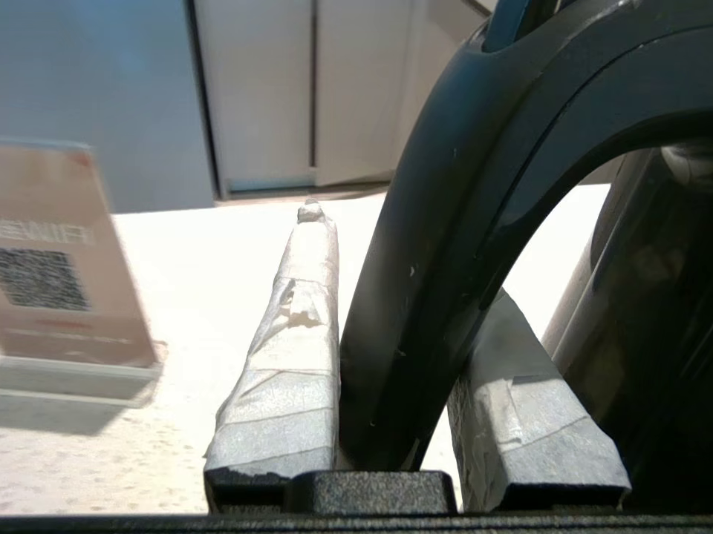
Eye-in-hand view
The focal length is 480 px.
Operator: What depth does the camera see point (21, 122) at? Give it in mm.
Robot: That's 1373 millimeters.
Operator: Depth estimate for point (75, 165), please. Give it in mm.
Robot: 198 millimeters or so.
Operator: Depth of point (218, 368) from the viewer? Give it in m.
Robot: Close to 0.300 meters.
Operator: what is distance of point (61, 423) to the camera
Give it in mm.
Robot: Estimated at 263 millimeters.
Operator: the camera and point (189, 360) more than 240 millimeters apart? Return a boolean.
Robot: true
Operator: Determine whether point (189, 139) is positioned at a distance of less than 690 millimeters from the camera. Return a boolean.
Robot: false
